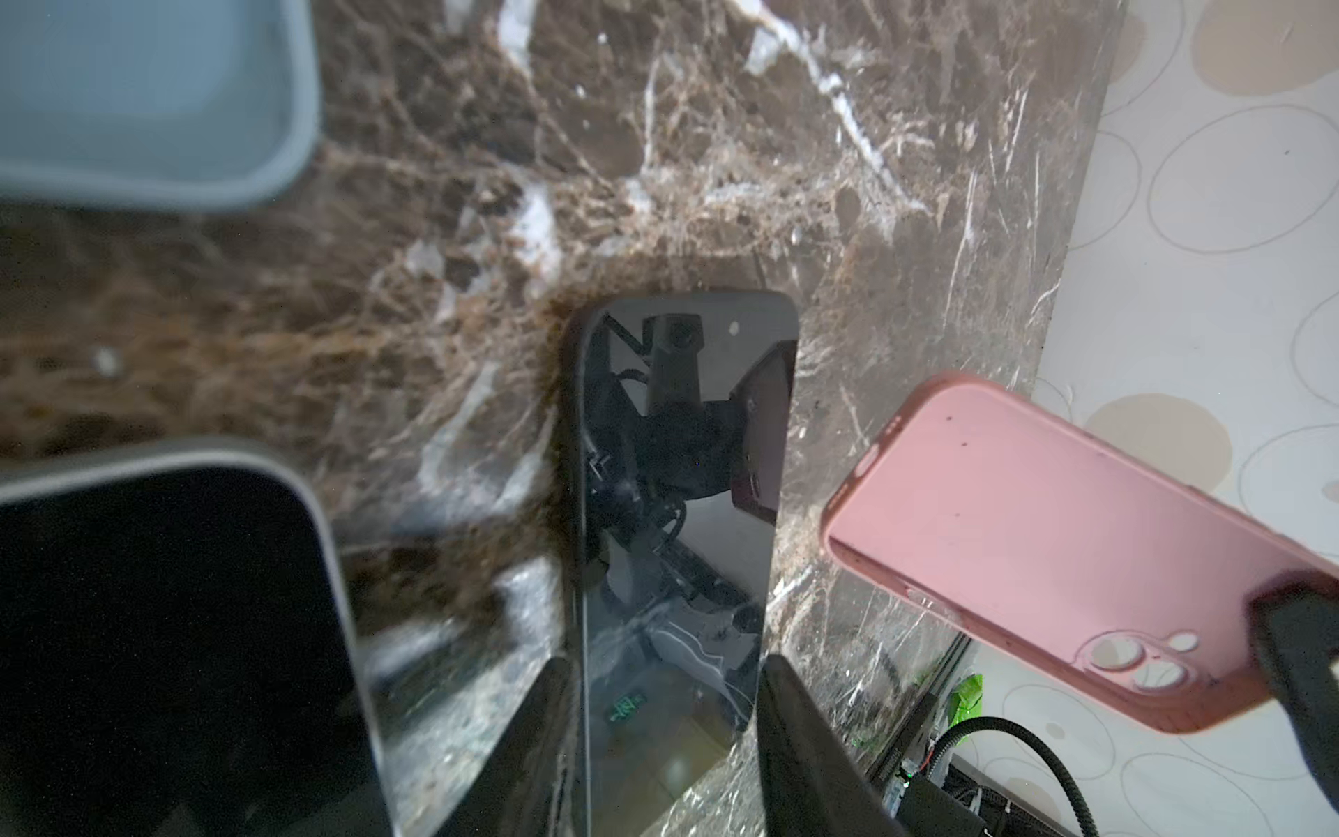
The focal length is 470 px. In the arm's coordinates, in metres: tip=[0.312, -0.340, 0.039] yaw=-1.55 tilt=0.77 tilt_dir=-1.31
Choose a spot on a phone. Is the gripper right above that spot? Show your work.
Phone: at (681, 364)
Going straight down, the gripper lands at: (602, 638)
Gap right in the image ≈ 0.022 m
Gap up in the image ≈ 0.057 m
Image right, in the arm's axes = (cos(yaw), sin(yaw)) = (cos(-1.55), sin(-1.55)) = (0.021, -1.000)
Image up, in the arm's axes = (-sin(yaw), cos(yaw)) = (1.000, 0.021)
Move = gap right · image right + gap up · image up = 0.022 · (0.021, -1.000) + 0.057 · (1.000, 0.021) = (0.057, -0.021) m
New position = tip + move = (0.312, -0.340) + (0.057, -0.021) = (0.369, -0.361) m
Distance to move = √(0.057² + (-0.021)²) = 0.061 m
Lined up (within 0.02 m)? 0.061 ≥ 0.02, so no
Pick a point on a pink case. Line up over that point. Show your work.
Pink case: at (992, 515)
Going straight down, the gripper lands at: (602, 638)
Gap right in the image ≈ 0.123 m
Gap up in the image ≈ 0.001 m
Image right, in the arm's axes = (cos(yaw), sin(yaw)) = (cos(-1.55), sin(-1.55)) = (0.021, -1.000)
Image up, in the arm's axes = (-sin(yaw), cos(yaw)) = (1.000, 0.021)
Move = gap right · image right + gap up · image up = 0.123 · (0.021, -1.000) + 0.001 · (1.000, 0.021) = (0.004, -0.123) m
New position = tip + move = (0.312, -0.340) + (0.004, -0.123) = (0.316, -0.463) m
Distance to move = √(0.004² + (-0.123)²) = 0.123 m
Lined up already (within 0.02 m)? 0.123 ≥ 0.02, so no
